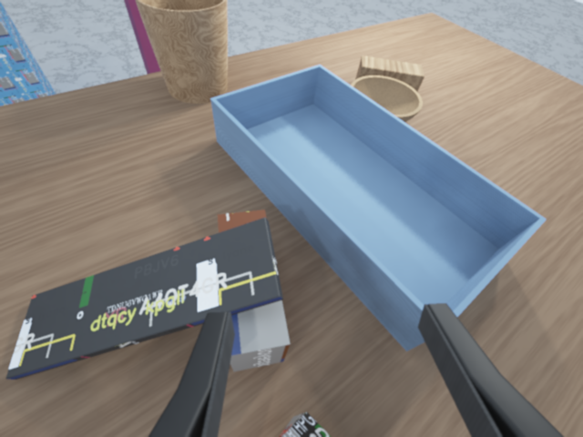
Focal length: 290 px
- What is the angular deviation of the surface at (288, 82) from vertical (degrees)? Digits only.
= 1
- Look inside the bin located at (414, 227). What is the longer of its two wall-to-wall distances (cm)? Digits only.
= 25
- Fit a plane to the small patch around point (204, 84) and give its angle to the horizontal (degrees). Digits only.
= 85
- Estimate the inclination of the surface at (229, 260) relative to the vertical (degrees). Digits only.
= 69
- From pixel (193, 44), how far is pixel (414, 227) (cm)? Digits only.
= 28
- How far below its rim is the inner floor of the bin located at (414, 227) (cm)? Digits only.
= 5
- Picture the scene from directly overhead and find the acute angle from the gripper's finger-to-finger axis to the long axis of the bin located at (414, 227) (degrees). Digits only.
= 54
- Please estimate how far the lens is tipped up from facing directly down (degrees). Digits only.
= 36
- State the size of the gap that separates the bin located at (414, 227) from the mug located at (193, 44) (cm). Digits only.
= 6
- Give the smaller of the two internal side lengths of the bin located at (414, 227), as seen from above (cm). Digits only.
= 13
